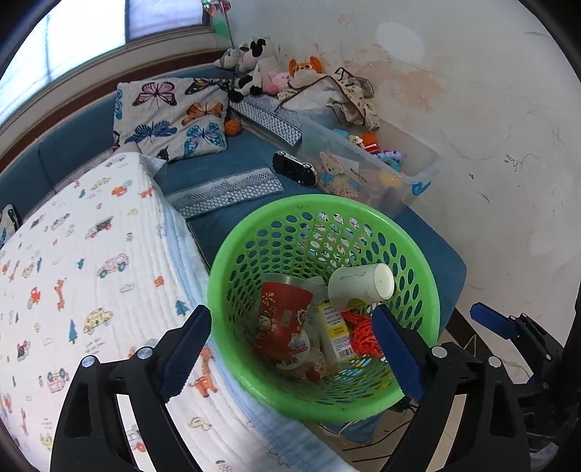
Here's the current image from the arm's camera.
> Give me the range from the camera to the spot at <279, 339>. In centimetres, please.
28.0 centimeters
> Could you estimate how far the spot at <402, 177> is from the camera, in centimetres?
47.2 centimeters
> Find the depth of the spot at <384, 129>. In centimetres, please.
69.9 centimeters
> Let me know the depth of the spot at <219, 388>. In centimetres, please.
16.0 centimeters
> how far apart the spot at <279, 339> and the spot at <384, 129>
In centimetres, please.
79.4 centimeters
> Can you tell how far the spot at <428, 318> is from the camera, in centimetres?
22.3 centimeters
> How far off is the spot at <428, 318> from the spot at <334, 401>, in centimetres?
14.6 centimeters
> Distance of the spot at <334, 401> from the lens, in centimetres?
18.5 centimeters
